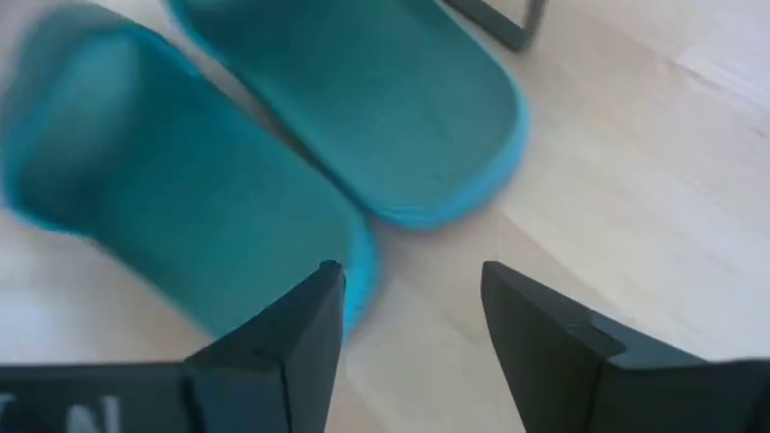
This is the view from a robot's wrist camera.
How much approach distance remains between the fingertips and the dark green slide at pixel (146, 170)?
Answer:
roughly 8.1 centimeters
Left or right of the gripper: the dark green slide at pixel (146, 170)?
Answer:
left
